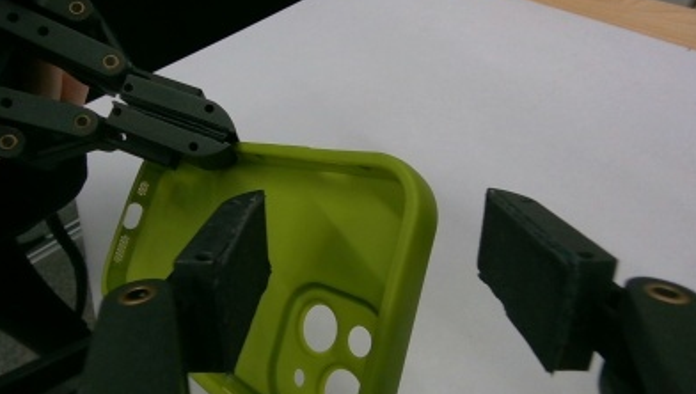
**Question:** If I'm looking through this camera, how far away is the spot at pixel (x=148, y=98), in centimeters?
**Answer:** 13 cm.

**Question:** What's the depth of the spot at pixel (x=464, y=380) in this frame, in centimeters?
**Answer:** 20 cm.

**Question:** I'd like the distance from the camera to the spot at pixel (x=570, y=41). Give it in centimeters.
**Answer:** 36 cm.

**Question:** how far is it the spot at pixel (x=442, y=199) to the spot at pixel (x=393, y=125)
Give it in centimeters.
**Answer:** 9 cm.

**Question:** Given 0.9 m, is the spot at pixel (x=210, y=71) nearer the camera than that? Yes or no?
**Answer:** Yes.

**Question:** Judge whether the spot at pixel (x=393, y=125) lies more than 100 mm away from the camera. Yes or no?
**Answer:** Yes.

